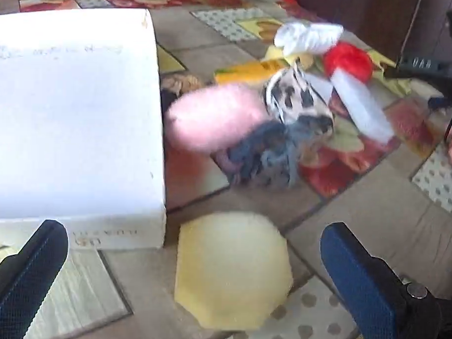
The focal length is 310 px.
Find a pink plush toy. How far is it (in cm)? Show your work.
Position in the image: (207, 121)
Endpoints: (204, 88), (225, 149)
Span in the image = √((225 - 204)² + (149 - 88)²) = 65 px
Physical span ≈ 4.6 cm
Depth = focal length · physical span / span in the image = 310 · 4.6 / 65 = 21.9 cm
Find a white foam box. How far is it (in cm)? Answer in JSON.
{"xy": [55, 91], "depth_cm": 27.8}
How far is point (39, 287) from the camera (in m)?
0.08
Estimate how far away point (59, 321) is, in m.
0.13
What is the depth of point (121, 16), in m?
0.36
